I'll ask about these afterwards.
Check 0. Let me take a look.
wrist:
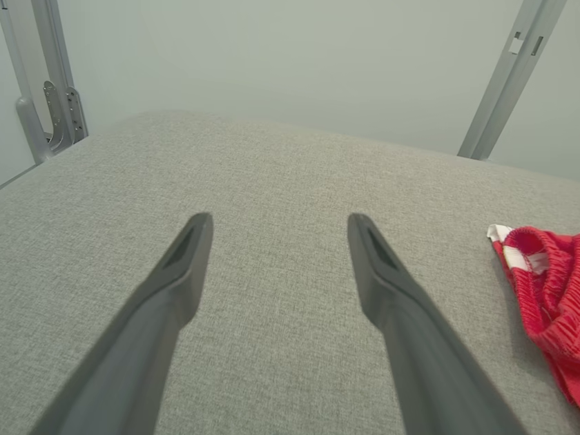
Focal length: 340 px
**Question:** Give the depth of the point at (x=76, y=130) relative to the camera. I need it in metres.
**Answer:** 0.785 m

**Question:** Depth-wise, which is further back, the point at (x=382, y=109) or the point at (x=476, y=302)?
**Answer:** The point at (x=382, y=109)

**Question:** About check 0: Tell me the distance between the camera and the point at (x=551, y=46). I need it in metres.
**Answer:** 0.585 m

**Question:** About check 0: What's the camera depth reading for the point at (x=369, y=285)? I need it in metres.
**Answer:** 0.091 m

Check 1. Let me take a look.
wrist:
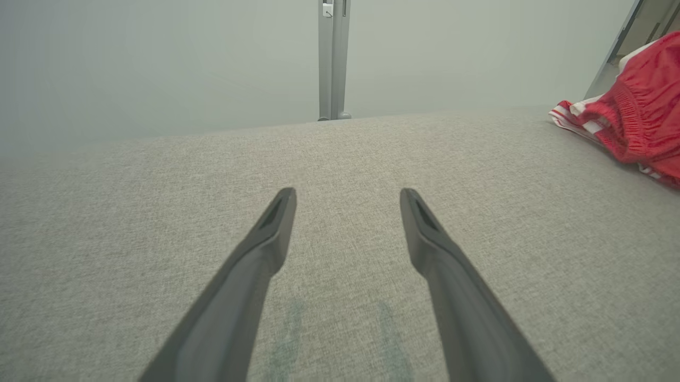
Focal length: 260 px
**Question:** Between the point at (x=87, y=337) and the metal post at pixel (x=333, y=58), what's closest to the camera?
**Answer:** The point at (x=87, y=337)

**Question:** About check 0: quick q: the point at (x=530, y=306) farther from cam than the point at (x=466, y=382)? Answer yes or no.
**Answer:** Yes

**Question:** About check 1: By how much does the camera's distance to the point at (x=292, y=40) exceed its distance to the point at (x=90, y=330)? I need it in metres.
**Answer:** 0.417 m

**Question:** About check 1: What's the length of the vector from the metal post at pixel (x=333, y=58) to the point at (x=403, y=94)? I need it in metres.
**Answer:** 0.219 m

